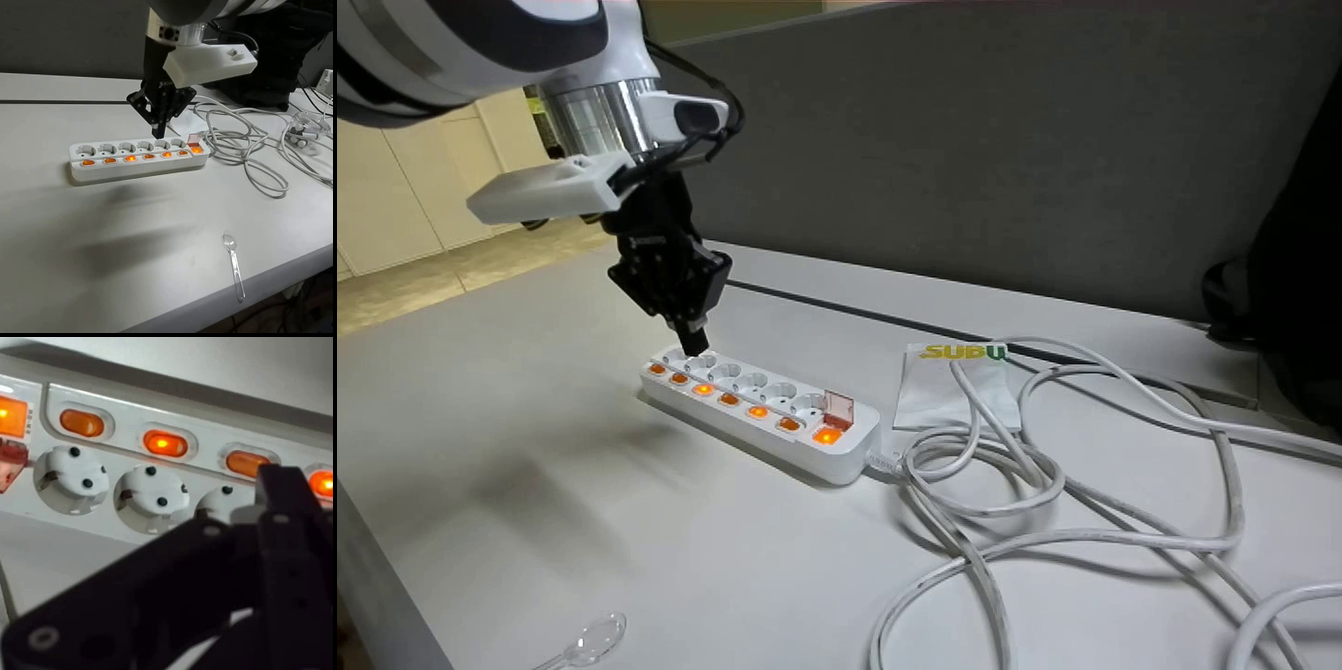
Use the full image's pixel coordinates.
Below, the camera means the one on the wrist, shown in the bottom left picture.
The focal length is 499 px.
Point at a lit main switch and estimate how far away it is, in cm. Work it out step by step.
Location: (4, 415)
Endpoints: (0, 435), (8, 396)
Span in the image = √((8 - 0)² + (435 - 396)²) = 40 px
Real span ≈ 2.1 cm
Distance from the camera = focal length × real span / span in the image = 499 × 2.1 / 40 = 26.2 cm
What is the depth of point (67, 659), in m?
0.083
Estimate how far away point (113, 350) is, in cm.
26.8
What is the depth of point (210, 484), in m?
0.249
